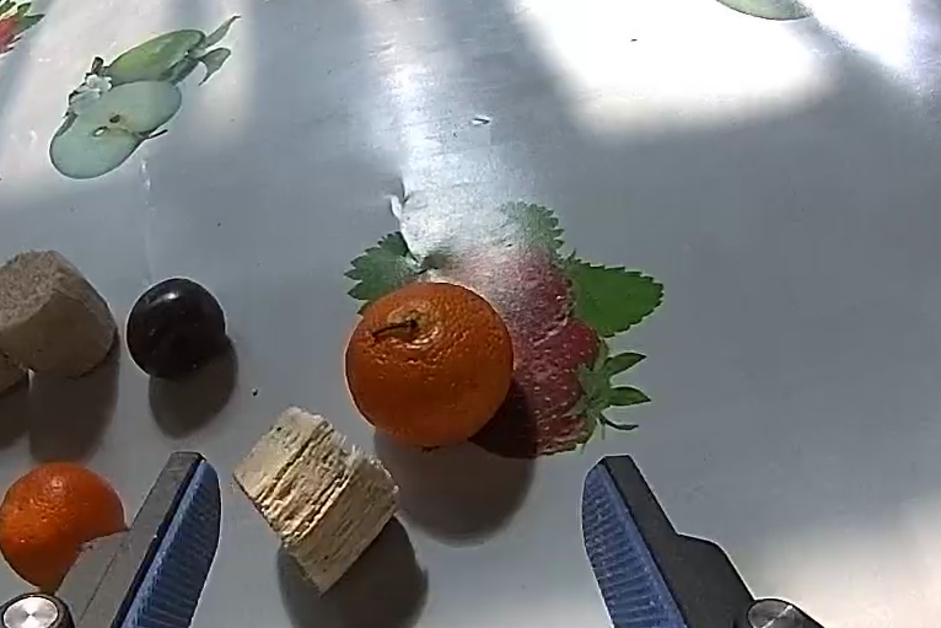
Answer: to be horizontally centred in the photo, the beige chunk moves right.
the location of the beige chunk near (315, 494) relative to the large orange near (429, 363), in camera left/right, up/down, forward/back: 0.022 m left, 0.023 m down and 0.012 m back
